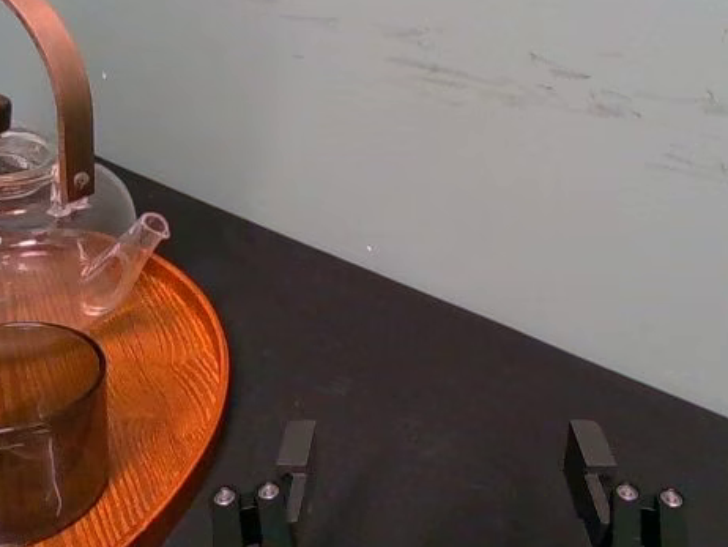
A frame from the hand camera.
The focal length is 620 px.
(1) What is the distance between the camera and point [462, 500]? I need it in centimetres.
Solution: 30.3 cm
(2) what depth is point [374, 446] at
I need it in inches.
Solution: 12.9 in
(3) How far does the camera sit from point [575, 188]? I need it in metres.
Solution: 0.392 m
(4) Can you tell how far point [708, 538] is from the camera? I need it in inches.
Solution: 11.8 in
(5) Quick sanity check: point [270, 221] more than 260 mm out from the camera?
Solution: yes
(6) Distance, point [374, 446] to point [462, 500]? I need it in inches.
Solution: 2.1 in
